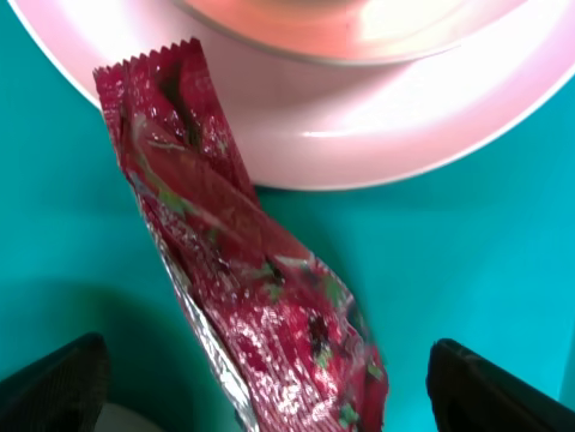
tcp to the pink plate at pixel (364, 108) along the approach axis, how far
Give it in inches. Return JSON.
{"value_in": 2.1}
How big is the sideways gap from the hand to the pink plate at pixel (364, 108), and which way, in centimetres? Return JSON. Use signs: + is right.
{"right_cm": 3.0}
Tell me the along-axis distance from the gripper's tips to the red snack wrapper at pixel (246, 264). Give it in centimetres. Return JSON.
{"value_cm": 1.2}
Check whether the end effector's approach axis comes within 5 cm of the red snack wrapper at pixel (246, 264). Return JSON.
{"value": true}
